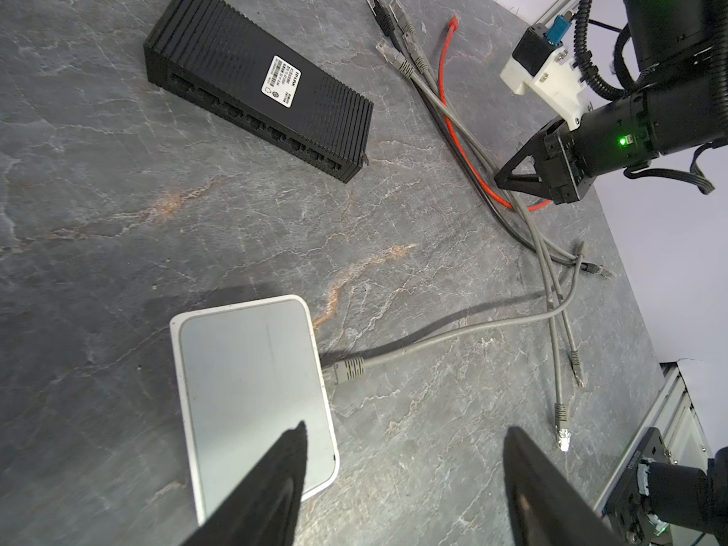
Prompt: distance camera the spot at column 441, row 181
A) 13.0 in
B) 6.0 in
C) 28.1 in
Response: A) 13.0 in

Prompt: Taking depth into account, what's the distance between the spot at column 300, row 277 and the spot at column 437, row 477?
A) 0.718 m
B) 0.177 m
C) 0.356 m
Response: B) 0.177 m

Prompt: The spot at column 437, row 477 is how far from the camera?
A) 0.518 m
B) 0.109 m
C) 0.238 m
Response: C) 0.238 m

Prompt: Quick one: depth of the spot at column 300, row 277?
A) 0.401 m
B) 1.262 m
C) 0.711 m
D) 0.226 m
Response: D) 0.226 m

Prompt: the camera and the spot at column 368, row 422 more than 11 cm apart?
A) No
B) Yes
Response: B) Yes

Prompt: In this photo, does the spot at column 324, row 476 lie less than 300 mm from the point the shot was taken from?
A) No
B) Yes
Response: B) Yes

